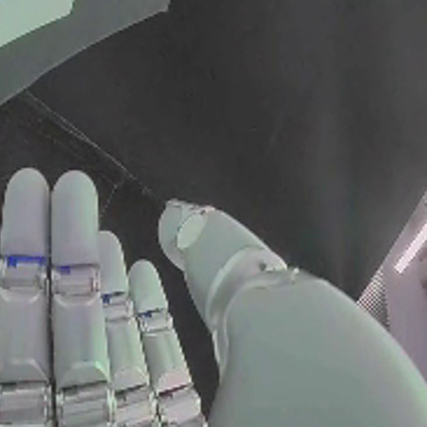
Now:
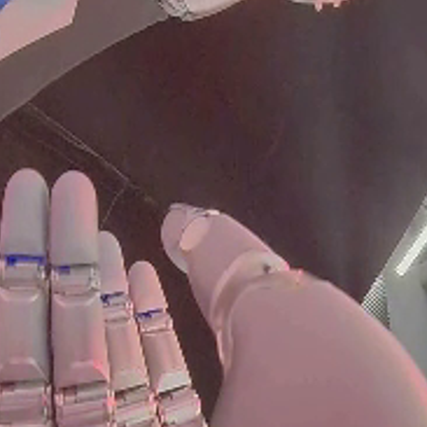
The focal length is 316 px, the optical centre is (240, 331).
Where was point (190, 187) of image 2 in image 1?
[188, 181]
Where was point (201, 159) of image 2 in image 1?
[200, 152]
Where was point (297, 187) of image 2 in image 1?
[296, 182]
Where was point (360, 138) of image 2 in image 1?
[359, 134]
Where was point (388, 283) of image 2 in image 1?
[387, 280]
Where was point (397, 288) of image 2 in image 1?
[396, 285]
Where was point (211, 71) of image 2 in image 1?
[211, 64]
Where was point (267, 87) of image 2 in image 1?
[266, 81]
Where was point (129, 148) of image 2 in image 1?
[128, 139]
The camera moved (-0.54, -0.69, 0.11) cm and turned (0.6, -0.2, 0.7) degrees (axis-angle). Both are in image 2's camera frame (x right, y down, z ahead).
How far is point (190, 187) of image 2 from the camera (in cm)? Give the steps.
In image 1: (188, 181)
Lens distortion: too large to triangulate
Depth by eye ~ 98.2 cm
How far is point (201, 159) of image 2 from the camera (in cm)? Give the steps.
In image 1: (200, 152)
Lens distortion: too large to triangulate
Depth by eye ~ 92.7 cm
